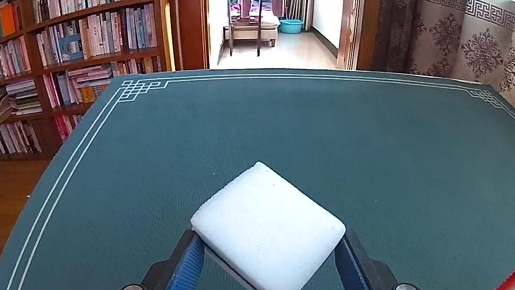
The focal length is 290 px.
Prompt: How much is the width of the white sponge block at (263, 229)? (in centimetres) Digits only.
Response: 5.1

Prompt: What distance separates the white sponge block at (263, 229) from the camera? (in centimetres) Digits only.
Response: 11.1

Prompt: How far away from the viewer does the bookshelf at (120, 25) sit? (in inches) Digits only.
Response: 43.1

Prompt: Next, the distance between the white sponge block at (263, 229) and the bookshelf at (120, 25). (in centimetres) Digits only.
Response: 137.2

